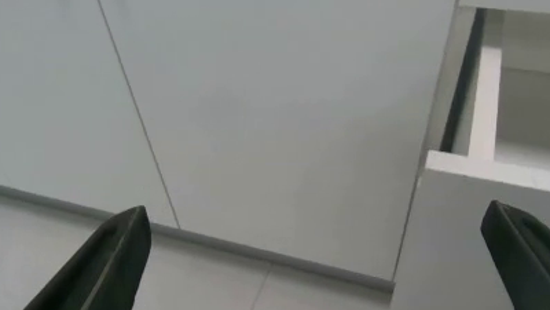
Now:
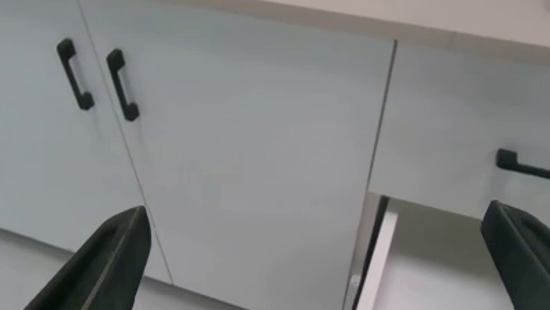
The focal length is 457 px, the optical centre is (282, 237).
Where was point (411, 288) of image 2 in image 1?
hidden
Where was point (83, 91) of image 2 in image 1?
out of view
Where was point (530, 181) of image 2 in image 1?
out of view
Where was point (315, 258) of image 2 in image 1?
[368, 152]
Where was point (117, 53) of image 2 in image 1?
out of view
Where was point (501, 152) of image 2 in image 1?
out of view
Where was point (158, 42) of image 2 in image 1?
out of view
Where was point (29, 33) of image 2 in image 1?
out of view
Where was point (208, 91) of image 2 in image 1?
out of view
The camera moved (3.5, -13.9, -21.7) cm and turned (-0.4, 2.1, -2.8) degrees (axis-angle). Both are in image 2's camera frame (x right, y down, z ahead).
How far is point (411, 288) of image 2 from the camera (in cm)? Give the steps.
Match in image 1: hidden, so can't triangulate
Depth: about 73.6 cm
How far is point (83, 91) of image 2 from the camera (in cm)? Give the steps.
Match in image 1: out of view, so can't triangulate
Depth: about 67.5 cm
